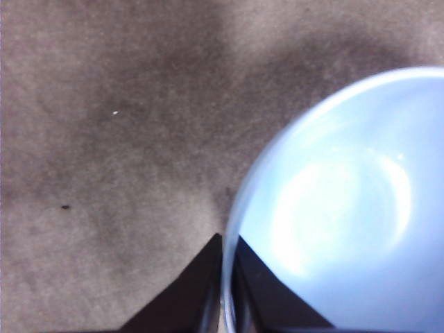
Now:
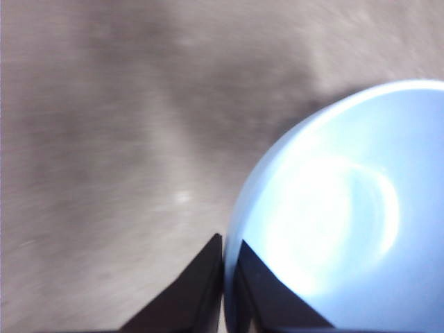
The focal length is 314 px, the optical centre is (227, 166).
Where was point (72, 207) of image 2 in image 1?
[192, 72]
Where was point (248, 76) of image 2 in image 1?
out of view
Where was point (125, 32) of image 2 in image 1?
out of view
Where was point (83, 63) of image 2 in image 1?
out of view
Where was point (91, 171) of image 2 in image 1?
[230, 16]
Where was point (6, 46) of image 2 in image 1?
out of view
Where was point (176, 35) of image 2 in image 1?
out of view
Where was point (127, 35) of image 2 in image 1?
out of view
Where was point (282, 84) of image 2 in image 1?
out of view
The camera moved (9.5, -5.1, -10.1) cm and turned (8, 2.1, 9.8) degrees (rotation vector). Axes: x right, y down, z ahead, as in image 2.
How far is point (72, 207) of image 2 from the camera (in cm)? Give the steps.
Match in image 1: (192, 72)
Lens distortion: small
Without the rotation = (192, 72) rotated by (-8, -2.1, -9.8) degrees = (170, 126)
Disparity in x = 170 - 72 = 98 px
Pixels from centre = 170 - 227 = -57 px
Depth = (focal length · move right - pixels from centre · move ahead) / disparity = (314 · 9.5 - (-57) · (-10.1)) / 98 = (2983 - 575.7) / 98 = 2407.3 / 98 = 24.6 cm
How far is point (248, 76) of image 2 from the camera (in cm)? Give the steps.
Match in image 1: out of view, so can't triangulate
Estimated depth ≈ 28.8 cm
